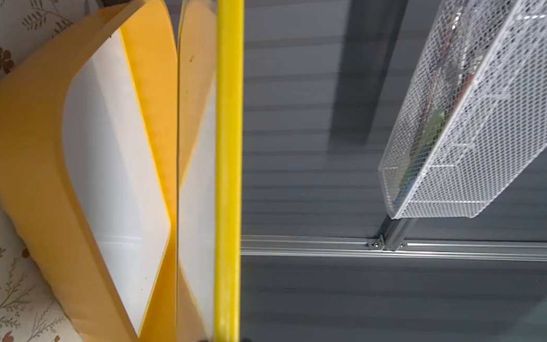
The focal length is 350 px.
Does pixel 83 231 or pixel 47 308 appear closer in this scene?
pixel 83 231

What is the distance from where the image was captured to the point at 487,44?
0.303 meters

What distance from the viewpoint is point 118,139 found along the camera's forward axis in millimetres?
360

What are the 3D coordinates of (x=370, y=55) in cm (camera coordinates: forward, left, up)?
(47.1, -11.9, 13.9)

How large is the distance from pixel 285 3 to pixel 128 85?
0.200 m

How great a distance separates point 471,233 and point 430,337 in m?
0.239

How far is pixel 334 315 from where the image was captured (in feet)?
2.826

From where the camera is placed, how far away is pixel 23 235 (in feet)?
0.717

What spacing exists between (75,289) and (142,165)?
0.675 ft

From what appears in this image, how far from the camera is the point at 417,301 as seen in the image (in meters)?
0.880

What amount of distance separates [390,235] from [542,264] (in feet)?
1.197

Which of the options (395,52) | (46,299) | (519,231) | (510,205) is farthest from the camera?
(519,231)

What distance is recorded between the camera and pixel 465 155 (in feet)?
1.378

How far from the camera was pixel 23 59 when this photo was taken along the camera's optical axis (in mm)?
232

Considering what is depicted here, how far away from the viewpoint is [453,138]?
39.1 cm

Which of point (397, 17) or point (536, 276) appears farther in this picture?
point (536, 276)

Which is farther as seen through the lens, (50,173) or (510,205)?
(510,205)

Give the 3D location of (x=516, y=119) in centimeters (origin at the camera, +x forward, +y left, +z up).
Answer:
(37.3, -22.6, 4.7)

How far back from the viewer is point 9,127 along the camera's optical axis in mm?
172

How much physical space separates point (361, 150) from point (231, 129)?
581 mm

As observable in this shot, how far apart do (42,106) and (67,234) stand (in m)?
0.073

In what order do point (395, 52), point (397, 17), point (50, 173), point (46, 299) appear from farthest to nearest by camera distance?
1. point (395, 52)
2. point (397, 17)
3. point (46, 299)
4. point (50, 173)

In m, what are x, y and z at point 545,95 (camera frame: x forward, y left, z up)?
(0.346, -0.233, 0.063)
